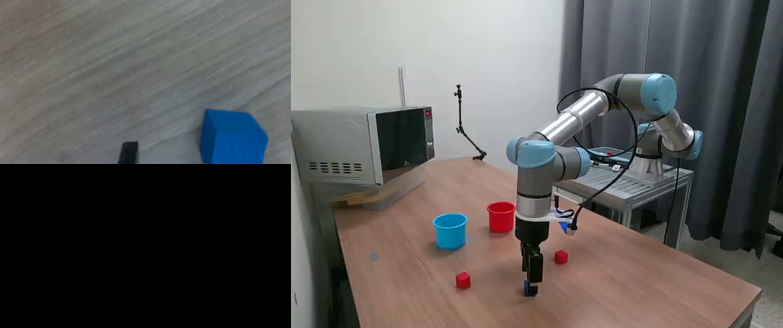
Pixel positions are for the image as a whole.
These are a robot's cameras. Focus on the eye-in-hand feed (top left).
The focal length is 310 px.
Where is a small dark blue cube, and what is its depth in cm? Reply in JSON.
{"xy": [233, 137], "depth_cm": 14.7}
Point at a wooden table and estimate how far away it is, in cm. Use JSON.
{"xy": [153, 31], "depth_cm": 16.1}
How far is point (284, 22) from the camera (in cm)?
16.4
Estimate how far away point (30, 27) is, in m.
0.16
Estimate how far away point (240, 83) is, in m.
0.17
